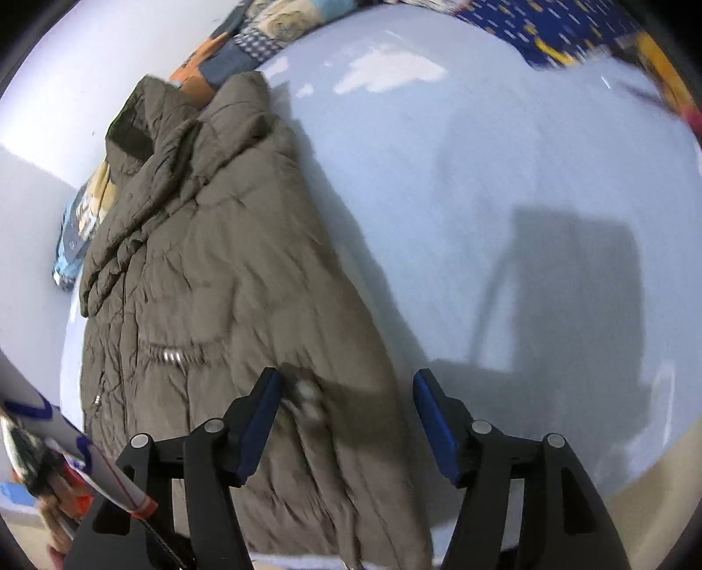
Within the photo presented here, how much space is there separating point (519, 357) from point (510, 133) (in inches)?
6.26

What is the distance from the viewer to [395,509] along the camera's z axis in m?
0.09

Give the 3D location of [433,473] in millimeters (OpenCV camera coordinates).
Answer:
(45, 88, 113)

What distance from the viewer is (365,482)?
10.2cm

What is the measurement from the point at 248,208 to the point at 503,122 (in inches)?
8.05

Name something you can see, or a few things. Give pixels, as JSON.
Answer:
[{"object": "dark blue patterned cloth", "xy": [548, 31]}]

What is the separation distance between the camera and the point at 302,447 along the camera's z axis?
11.5 centimetres

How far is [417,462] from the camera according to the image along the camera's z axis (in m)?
0.12

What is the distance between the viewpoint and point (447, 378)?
0.13m

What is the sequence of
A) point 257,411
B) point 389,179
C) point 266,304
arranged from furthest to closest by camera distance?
point 389,179 → point 266,304 → point 257,411

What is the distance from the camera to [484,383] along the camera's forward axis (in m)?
0.12

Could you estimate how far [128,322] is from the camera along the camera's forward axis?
0.23m

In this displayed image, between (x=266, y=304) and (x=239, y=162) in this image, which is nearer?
(x=266, y=304)

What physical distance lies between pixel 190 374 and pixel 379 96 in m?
0.29

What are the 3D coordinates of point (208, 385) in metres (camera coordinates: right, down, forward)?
(-0.087, 0.052, 0.149)

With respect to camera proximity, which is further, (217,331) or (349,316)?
(217,331)

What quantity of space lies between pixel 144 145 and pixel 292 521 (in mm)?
704

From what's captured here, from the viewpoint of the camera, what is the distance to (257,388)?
0.10 meters
